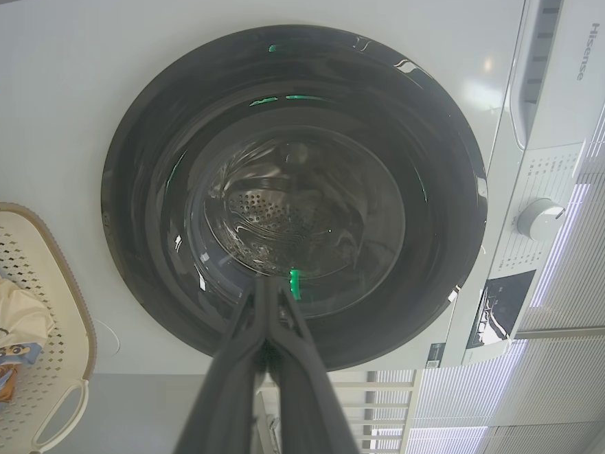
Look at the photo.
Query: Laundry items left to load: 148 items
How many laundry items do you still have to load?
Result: I still have 148 items to load.
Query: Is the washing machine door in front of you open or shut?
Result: Shut
Query: How far away from the viewer does the dial at x=537, y=218 sit in mm? Format: JSON
Result: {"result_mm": 451}
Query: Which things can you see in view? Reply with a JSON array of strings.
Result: ["white washing machine", "round dark door", "control dial", "cream perforated basket", "gripper"]
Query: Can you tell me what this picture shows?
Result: It shows a gripper in front of the round dark door of a white Hisense washing machine, with a cream perforated basket holding some items beside it.
